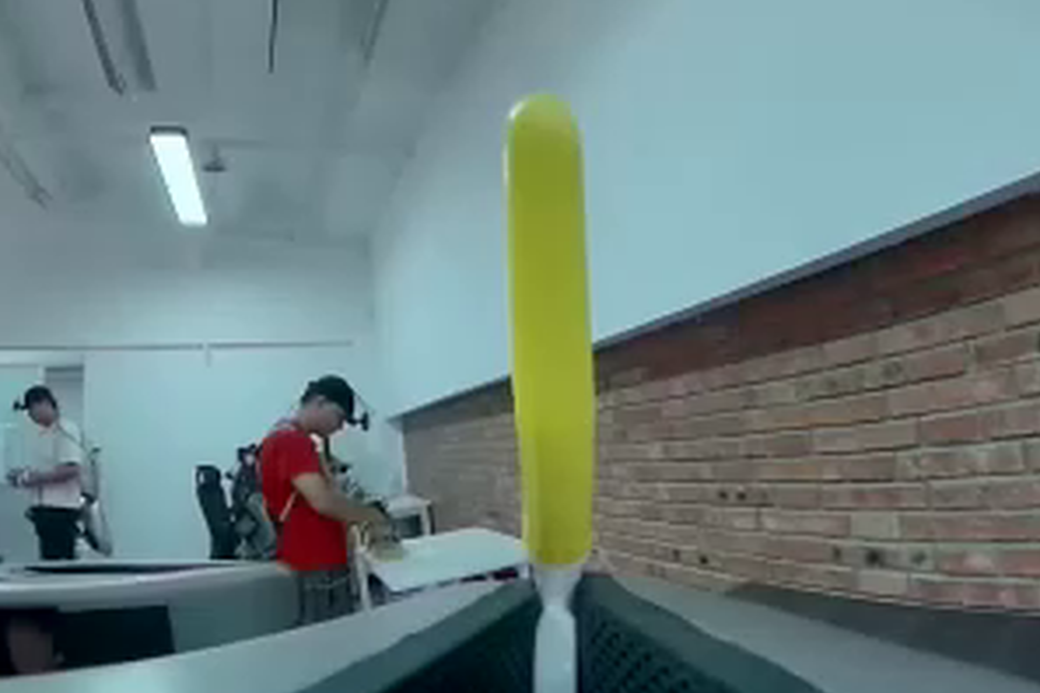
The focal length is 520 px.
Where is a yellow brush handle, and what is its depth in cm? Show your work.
Pixel: (551, 341)
Edges: (536, 96), (563, 561)
Apparent size = √((563 - 536)² + (561 - 96)²) = 466 px
Real size ≈ 8.6 cm
Depth = focal length · real size / apparent size = 520 · 8.6 / 466 = 9.6 cm
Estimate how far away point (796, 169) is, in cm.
93.5
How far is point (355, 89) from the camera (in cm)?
284.3
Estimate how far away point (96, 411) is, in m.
3.26
